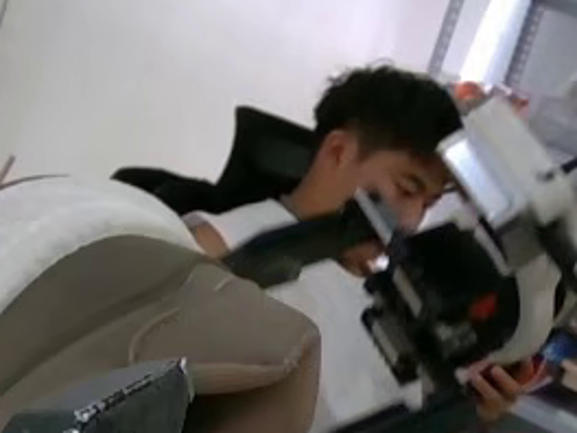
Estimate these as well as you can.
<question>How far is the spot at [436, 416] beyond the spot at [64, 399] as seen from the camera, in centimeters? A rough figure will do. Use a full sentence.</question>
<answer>The spot at [436, 416] is more remote from the camera than the spot at [64, 399] by 21 centimetres.</answer>
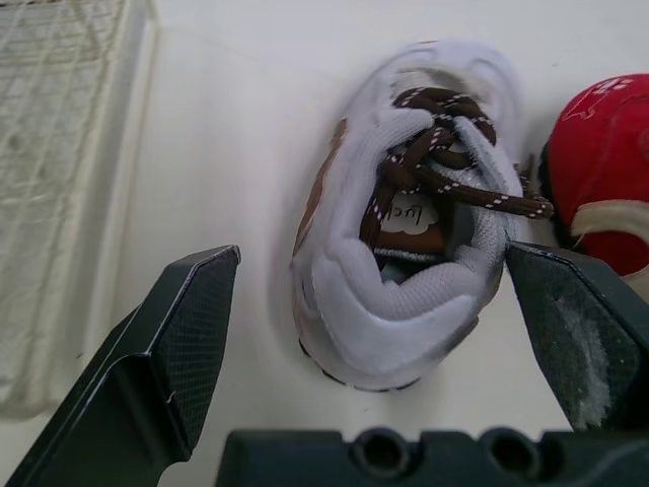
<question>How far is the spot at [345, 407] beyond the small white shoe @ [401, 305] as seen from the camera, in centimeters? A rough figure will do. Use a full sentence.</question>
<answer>The spot at [345, 407] is more remote from the camera than the small white shoe @ [401, 305] by 3 centimetres.</answer>
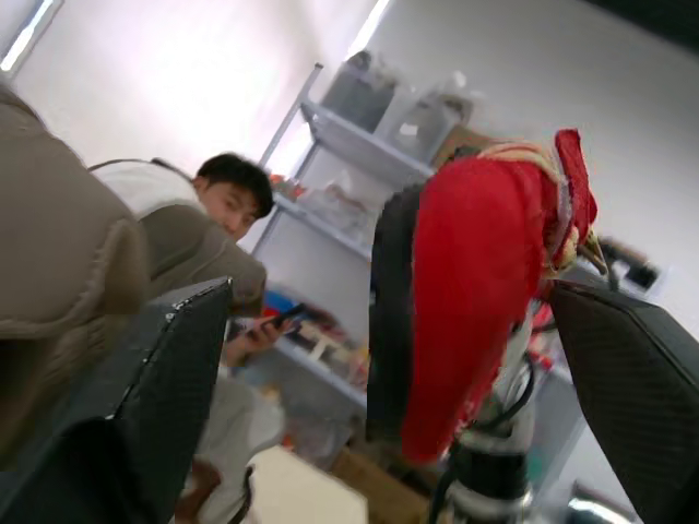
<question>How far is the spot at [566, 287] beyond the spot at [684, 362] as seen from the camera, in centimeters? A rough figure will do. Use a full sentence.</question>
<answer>The spot at [566, 287] is more remote from the camera than the spot at [684, 362] by 3 centimetres.</answer>
